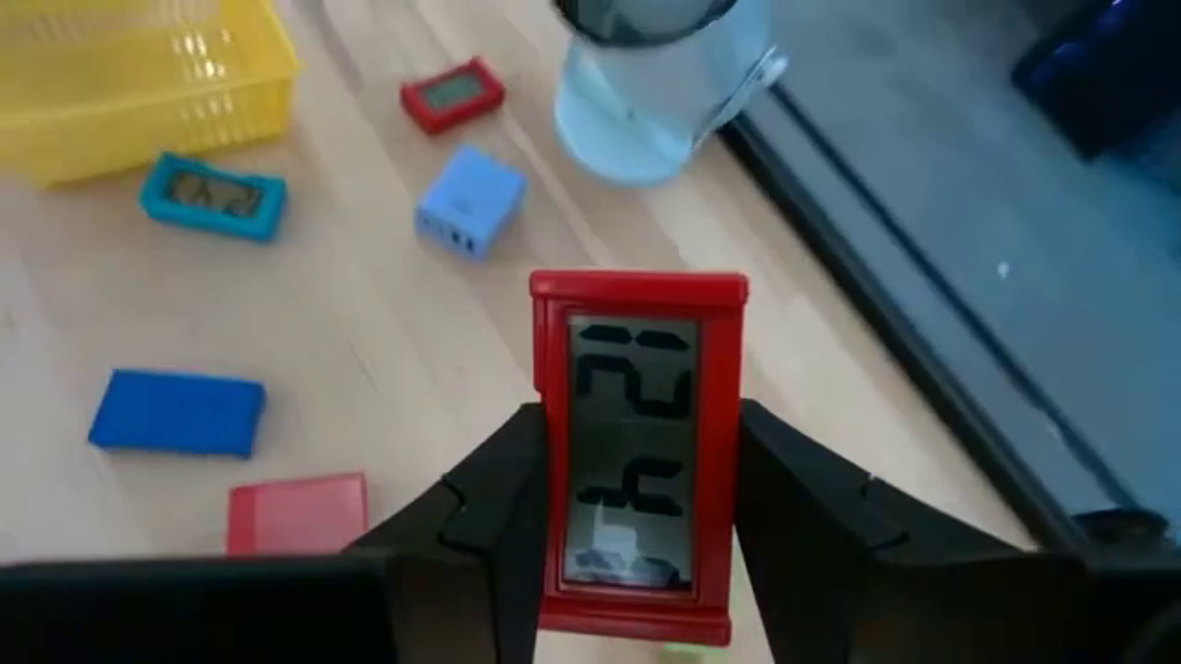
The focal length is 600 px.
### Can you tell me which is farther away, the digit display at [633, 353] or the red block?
The red block sits farther back.

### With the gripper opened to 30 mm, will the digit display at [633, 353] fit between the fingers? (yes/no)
Yes.

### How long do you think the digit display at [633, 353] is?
I'd guess 43 mm.

